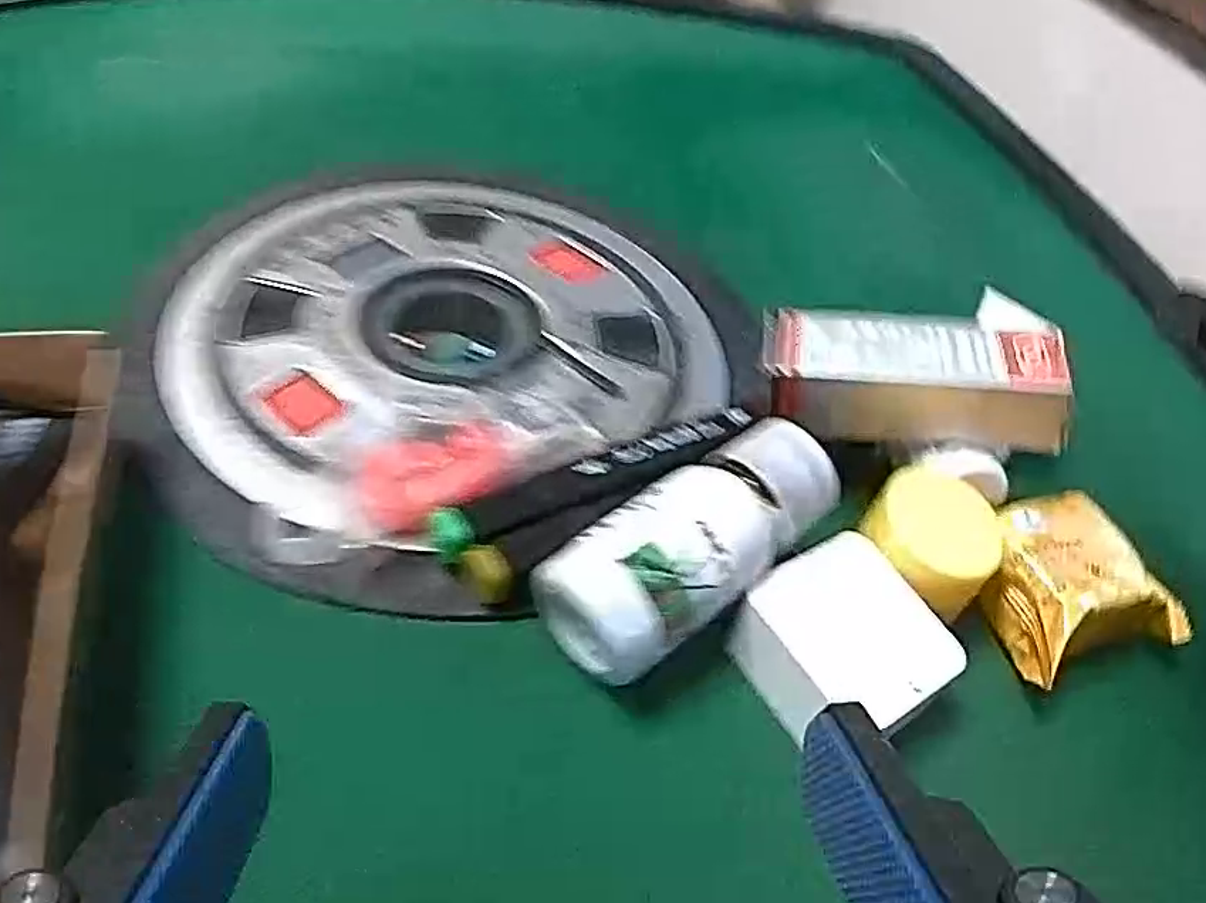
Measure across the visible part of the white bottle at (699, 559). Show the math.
True size ≈ 3.5 cm
Edge pixels: (645, 490), (734, 604)
Apparent size = sqrt((734 - 645)^2 + (604 - 490)^2) = 145 px
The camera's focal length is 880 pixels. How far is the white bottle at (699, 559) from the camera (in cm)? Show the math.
Distance = focal length * true size / apparent size = 880 * 3.5 / 145 = 21.2 cm
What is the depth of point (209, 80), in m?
0.41
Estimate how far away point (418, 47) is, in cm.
46.8
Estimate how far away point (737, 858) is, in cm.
18.6
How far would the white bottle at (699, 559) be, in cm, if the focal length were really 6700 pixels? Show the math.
Distance = focal length * true size / apparent size = 6700 * 3.5 / 145 = 161.7 cm
